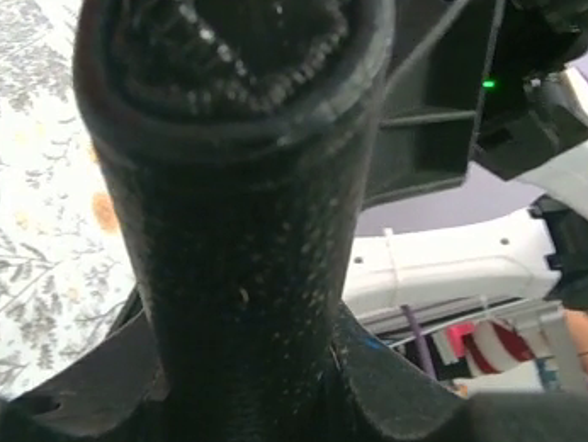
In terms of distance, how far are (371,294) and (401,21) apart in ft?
1.171

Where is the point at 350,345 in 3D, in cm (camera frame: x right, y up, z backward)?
(0.8, -1.8, -9.7)

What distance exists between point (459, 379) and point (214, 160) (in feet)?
5.910

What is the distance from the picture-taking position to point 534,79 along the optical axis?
0.326m

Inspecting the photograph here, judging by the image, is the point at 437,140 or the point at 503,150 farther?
the point at 503,150

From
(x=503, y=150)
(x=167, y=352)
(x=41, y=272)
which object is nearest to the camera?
(x=167, y=352)

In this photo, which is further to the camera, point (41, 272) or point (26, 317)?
point (41, 272)

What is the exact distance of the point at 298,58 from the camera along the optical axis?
4.8 centimetres

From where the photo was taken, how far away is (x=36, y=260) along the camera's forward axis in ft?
1.521

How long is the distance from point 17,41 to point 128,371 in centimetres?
50.9

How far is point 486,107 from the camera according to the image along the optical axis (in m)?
0.326

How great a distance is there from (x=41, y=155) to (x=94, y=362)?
0.458m

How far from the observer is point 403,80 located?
19.4 centimetres

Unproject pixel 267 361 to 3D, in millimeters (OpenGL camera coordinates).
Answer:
(-3, -14, -68)

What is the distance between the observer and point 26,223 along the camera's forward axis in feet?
1.530

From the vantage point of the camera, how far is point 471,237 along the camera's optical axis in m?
0.544

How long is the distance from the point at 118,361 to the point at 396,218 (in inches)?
30.56

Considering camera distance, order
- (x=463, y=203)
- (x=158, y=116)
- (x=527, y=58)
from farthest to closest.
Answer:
(x=463, y=203)
(x=527, y=58)
(x=158, y=116)

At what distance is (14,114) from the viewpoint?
491 mm

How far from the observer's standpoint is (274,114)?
0.150 ft

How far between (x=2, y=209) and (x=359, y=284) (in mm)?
267

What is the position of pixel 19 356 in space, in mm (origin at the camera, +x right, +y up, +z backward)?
(-176, -87, -422)

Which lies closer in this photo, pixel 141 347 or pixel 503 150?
pixel 141 347
